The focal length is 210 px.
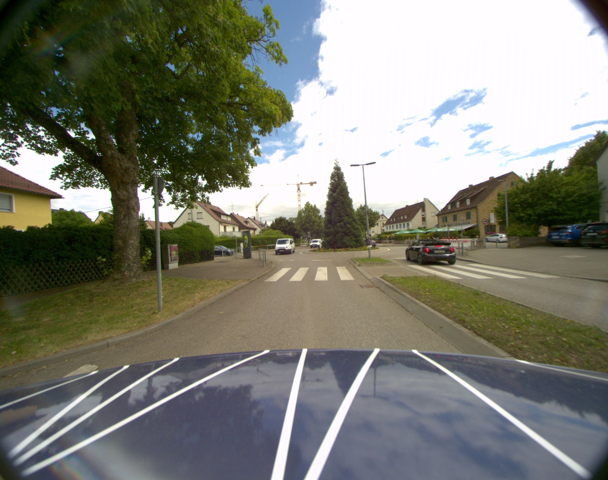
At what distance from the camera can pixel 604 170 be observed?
653 inches

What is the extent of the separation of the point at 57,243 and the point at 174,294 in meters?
5.12

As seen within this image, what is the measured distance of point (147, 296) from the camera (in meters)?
6.10

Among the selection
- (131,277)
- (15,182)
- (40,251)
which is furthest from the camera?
(15,182)

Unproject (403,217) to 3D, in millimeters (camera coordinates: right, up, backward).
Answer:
(31336, 7999, -68229)

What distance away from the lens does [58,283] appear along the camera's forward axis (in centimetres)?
740

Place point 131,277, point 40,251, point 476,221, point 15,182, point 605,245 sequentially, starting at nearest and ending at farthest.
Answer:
1. point 131,277
2. point 40,251
3. point 605,245
4. point 15,182
5. point 476,221

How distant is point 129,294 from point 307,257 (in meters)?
15.8

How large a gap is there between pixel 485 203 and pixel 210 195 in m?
46.9

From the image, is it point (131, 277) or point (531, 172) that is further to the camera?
point (531, 172)

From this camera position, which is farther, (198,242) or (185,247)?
(198,242)

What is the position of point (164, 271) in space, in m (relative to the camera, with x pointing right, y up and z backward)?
(-7.80, -1.59, -11.87)

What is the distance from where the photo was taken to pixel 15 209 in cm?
1711

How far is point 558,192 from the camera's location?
16.9 metres

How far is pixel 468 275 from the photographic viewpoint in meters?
8.71

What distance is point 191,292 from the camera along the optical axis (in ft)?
22.4

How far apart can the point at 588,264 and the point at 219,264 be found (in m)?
19.7

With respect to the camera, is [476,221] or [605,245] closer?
[605,245]

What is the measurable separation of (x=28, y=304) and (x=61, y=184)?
627cm

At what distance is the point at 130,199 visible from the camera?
6.74m

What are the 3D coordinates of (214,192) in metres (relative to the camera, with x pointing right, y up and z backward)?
(-4.03, 2.23, -9.47)

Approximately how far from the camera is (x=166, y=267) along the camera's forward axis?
39.0 feet

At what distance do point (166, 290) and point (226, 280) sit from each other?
8.29 ft
